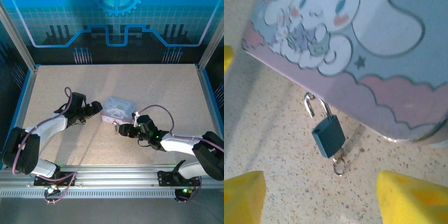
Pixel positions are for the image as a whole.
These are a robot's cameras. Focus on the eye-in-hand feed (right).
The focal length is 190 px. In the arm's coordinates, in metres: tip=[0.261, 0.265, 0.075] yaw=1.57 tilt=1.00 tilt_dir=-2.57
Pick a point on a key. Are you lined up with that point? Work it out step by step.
Key: pixel (339, 163)
Where the gripper would land if it went straight down: (376, 178)
Gap right in the picture ≈ -0.032 m
Gap up in the picture ≈ 0.012 m
Picture right, in the arm's axes = (cos(yaw), sin(yaw)) = (cos(1.57), sin(1.57)) = (0.001, 1.000)
Picture up, in the arm's axes = (-sin(yaw), cos(yaw)) = (-1.000, 0.001)
Move = gap right × picture right + gap up × picture up = -0.032 × (0.001, 1.000) + 0.012 × (-1.000, 0.001) = (-0.012, -0.032) m
Goal = tip + move = (0.261, 0.265) + (-0.012, -0.032) = (0.249, 0.233) m
Distance to move = √((-0.012)² + (-0.032)²) = 0.034 m
Lined up (within 0.02 m)? 0.034 ≥ 0.02, so no
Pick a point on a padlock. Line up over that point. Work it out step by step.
Padlock: pixel (328, 136)
Where the gripper would land if it went straight down: (376, 178)
Gap right in the picture ≈ -0.020 m
Gap up in the picture ≈ 0.030 m
Picture right, in the arm's axes = (cos(yaw), sin(yaw)) = (cos(1.57), sin(1.57)) = (0.001, 1.000)
Picture up, in the arm's axes = (-sin(yaw), cos(yaw)) = (-1.000, 0.001)
Move = gap right × picture right + gap up × picture up = -0.020 × (0.001, 1.000) + 0.030 × (-1.000, 0.001) = (-0.030, -0.020) m
Goal = tip + move = (0.261, 0.265) + (-0.030, -0.020) = (0.231, 0.245) m
Distance to move = √((-0.030)² + (-0.020)²) = 0.036 m
Lined up already (within 0.02 m)? 0.036 ≥ 0.02, so no
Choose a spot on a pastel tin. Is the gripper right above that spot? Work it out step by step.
Pastel tin: pixel (389, 55)
Where the gripper would land if it went straight down: (376, 178)
Gap right in the picture ≈ 0.045 m
Gap up in the picture ≈ 0.046 m
Picture right, in the arm's axes = (cos(yaw), sin(yaw)) = (cos(1.57), sin(1.57)) = (0.001, 1.000)
Picture up, in the arm's axes = (-sin(yaw), cos(yaw)) = (-1.000, 0.001)
Move = gap right × picture right + gap up × picture up = 0.045 × (0.001, 1.000) + 0.046 × (-1.000, 0.001) = (-0.046, 0.045) m
Goal = tip + move = (0.261, 0.265) + (-0.046, 0.045) = (0.215, 0.310) m
Distance to move = √((-0.046)² + 0.045²) = 0.064 m
Lined up (within 0.02 m)? 0.064 ≥ 0.02, so no
